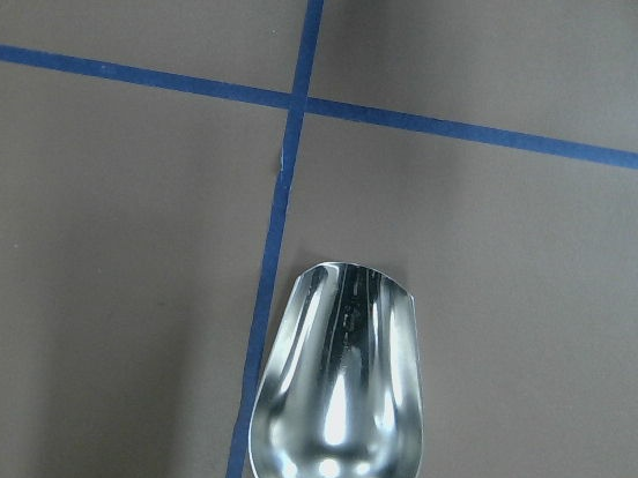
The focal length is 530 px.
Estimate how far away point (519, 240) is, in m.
0.340
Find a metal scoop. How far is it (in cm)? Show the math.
Position in the image: (343, 408)
Edges: (259, 389), (420, 389)
Size in pixels = 420 - 259 = 161 px
True size ≈ 9.6 cm
Distance from the camera = focal length · true size / size in pixels = 530 · 9.6 / 161 = 31.6 cm
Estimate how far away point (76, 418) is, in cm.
33.6
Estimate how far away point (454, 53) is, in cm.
33.9
